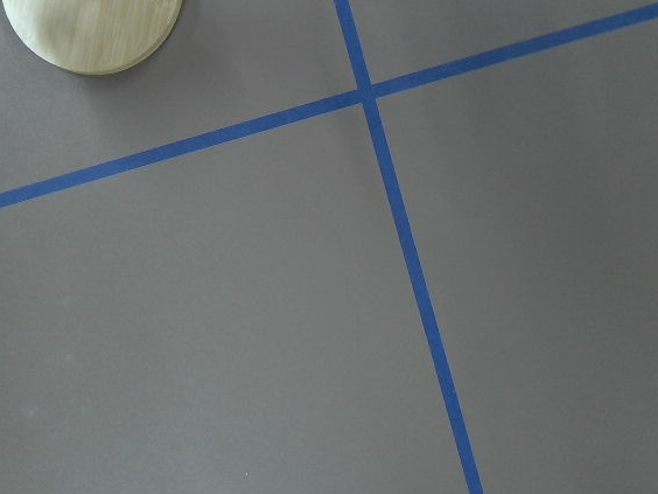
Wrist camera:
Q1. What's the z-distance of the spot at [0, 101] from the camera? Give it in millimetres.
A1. 386 mm

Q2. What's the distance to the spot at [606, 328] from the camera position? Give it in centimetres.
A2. 38.5 cm

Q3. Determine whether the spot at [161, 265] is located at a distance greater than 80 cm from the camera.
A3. no

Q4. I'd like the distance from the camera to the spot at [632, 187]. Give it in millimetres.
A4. 381 mm

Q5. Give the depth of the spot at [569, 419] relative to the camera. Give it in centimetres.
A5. 38.8 cm

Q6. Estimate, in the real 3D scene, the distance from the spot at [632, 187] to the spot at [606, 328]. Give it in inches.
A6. 4.0 in

